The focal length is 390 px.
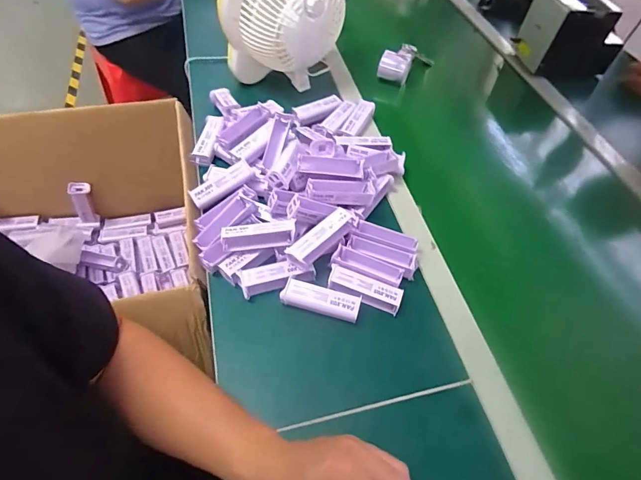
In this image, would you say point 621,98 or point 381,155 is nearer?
point 381,155

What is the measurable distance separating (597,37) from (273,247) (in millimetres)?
836

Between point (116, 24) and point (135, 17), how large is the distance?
66 mm

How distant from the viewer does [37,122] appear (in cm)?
72.4

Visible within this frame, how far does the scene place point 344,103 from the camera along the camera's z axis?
0.750 m

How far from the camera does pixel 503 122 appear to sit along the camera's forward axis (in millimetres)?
1105

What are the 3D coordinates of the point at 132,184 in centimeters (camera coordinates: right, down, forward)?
(-40.6, -12.0, 84.6)

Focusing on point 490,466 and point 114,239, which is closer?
point 490,466

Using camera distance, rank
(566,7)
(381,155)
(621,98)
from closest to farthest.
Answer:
1. (381,155)
2. (566,7)
3. (621,98)

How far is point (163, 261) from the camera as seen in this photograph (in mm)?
867

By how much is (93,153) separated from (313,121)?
1.482ft

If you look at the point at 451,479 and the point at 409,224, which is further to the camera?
the point at 409,224

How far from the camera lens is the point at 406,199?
0.652m

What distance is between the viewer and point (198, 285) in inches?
20.37

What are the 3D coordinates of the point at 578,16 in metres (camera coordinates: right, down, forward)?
(0.523, -0.454, 0.789)

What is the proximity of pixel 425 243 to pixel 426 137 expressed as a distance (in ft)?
2.674

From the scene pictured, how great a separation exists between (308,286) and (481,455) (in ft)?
0.889

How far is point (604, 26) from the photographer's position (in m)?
0.803

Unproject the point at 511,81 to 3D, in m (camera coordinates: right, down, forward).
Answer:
(0.480, -0.397, 0.978)

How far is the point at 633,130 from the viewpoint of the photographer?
0.861 meters

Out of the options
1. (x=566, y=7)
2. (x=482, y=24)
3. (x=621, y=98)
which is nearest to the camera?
(x=566, y=7)

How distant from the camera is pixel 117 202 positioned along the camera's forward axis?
885mm

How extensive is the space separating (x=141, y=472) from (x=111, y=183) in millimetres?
590
